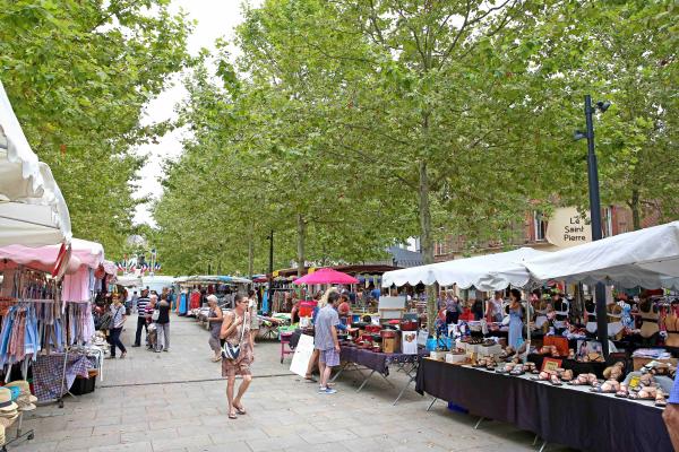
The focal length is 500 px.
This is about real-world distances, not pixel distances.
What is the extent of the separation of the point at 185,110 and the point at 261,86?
395 cm

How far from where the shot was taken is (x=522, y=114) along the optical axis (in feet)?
34.3

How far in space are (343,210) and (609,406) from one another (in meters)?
13.9

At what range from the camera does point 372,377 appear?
11.0 meters

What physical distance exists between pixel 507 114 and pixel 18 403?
9729mm

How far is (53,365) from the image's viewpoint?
27.2 feet

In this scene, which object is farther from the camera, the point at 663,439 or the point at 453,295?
the point at 453,295

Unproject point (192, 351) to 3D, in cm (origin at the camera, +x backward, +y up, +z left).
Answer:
(-1559, -397, 461)

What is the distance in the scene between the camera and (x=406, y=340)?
9047 millimetres

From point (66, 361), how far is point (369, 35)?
379 inches

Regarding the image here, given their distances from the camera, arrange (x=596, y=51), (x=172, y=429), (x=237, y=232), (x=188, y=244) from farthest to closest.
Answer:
(x=188, y=244) > (x=237, y=232) > (x=596, y=51) > (x=172, y=429)

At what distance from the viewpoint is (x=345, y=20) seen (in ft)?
39.2

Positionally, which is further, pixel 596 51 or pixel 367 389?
pixel 596 51

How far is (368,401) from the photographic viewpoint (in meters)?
8.74

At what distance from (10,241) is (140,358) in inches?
377

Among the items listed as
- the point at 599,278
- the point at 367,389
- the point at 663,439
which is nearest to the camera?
the point at 663,439

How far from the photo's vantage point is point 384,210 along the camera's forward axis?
728 inches

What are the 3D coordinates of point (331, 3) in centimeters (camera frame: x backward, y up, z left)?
(-1188, 533, 20)

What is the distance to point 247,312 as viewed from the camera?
7590 millimetres

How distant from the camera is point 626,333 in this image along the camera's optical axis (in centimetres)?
1149

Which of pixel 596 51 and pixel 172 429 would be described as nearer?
pixel 172 429

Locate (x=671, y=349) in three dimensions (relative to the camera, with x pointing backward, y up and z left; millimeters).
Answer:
(-7500, -1876, -5028)

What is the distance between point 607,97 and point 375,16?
5.43m
